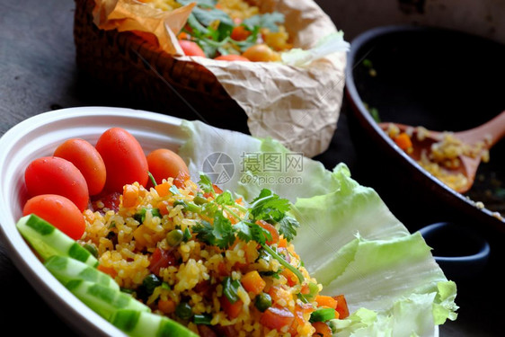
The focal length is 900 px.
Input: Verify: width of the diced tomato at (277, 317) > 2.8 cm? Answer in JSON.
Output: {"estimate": false}
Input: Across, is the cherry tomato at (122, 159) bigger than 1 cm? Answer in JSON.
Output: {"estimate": true}
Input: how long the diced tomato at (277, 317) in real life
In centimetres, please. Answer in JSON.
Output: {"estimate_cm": 1.9}
